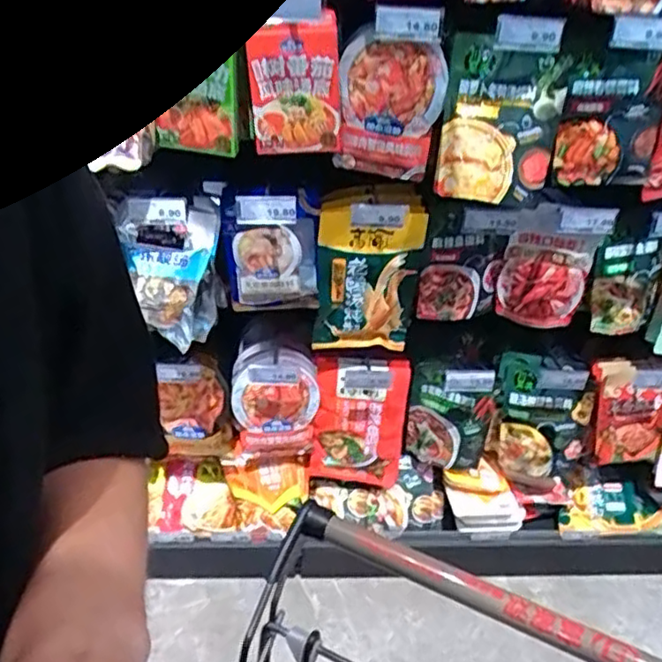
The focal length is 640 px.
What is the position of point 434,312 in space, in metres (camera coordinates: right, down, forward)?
(0.208, -0.038, 1.287)

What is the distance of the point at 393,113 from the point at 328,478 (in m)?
0.802

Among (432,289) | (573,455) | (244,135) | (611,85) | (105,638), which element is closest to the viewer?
(105,638)

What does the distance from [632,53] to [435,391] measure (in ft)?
2.362

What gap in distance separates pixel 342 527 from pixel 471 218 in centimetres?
63.9

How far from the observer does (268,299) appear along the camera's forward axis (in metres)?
1.242

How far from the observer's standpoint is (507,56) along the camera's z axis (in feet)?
3.153

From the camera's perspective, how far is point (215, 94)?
0.987 meters

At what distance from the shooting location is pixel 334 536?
1.973ft

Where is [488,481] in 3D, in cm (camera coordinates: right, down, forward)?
(35.1, 33.5, 143.1)

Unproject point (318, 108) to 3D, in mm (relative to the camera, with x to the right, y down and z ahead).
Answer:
(-20, -347, 1001)

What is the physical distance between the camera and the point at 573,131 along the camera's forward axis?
103.3 cm

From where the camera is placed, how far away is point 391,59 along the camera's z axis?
98.6 cm

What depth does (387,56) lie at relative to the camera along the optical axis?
0.986 m

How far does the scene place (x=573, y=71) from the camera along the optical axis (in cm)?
99.8

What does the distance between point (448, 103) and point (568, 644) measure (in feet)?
2.578

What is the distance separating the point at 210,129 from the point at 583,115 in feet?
1.924

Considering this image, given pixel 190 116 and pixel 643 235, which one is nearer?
pixel 190 116

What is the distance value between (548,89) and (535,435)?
2.324ft

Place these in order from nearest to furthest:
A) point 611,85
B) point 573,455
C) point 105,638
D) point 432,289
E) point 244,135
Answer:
point 105,638 < point 611,85 < point 244,135 < point 432,289 < point 573,455

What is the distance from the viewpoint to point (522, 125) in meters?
0.977

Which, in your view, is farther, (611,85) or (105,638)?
(611,85)

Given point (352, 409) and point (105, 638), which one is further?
point (352, 409)
